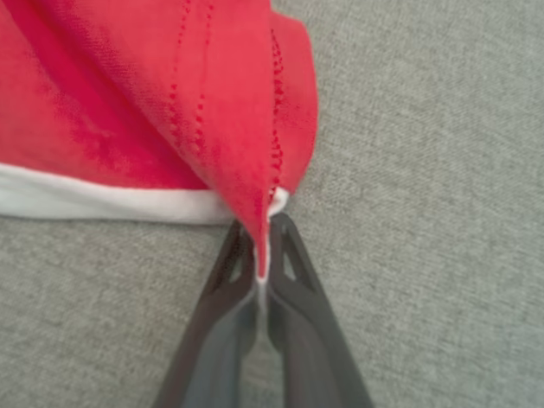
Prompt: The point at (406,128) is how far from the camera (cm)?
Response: About 12.1 cm.

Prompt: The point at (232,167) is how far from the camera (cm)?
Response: About 8.7 cm.

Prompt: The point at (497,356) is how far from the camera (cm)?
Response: About 10.7 cm.

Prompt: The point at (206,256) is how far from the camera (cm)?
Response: About 9.6 cm.

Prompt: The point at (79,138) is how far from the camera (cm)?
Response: About 9.1 cm.

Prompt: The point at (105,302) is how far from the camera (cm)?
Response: About 8.9 cm.

